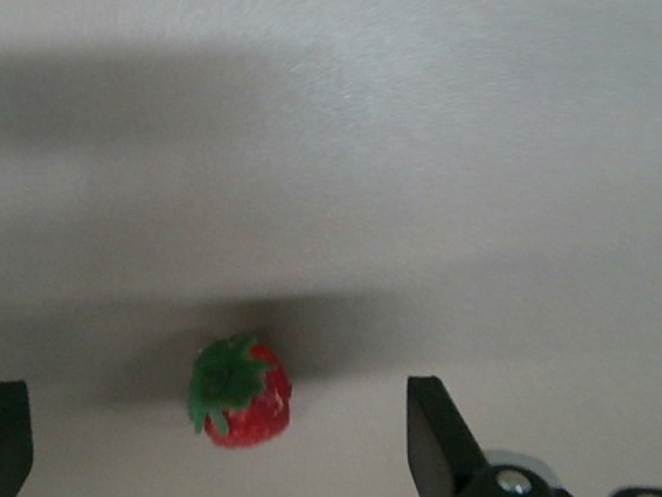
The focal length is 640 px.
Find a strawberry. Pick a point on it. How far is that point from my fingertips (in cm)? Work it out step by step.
Where the fingertips would meet: at (219, 388), depth ≈ 16.4 cm
Strawberry: at (241, 385), depth ≈ 19.0 cm
Ahead = object depth - fingertip depth = 19.0 - 16.4 = 2.6 cm
Right of the fingertips ≈ 0.5 cm
Down from the fingertips ≈ 0.8 cm
Distance = sqrt(ahead^2 + right^2 + down^2) = sqrt(2.6^2 + 0.5^2 + 0.8^2) = 2.8 cm
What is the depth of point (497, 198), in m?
0.208
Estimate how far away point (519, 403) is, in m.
0.218
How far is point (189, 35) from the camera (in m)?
0.195
